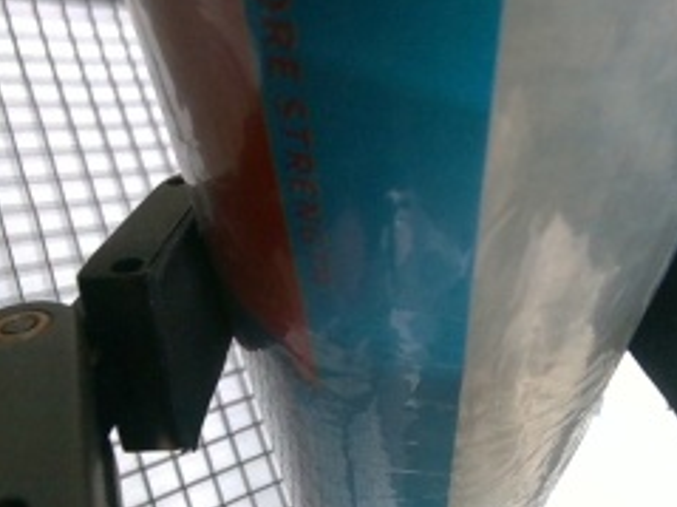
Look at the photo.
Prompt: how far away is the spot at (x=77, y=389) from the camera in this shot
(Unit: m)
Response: I'd estimate 0.066 metres.

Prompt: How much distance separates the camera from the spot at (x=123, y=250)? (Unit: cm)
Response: Approximately 8.3 centimetres.

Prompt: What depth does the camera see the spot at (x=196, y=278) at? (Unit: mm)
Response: 89 millimetres from the camera.

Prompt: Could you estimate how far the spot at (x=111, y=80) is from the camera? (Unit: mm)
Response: Approximately 334 millimetres.

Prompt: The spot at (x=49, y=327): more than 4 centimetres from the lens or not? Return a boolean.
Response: true

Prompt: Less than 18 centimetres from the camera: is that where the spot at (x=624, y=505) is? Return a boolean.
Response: false

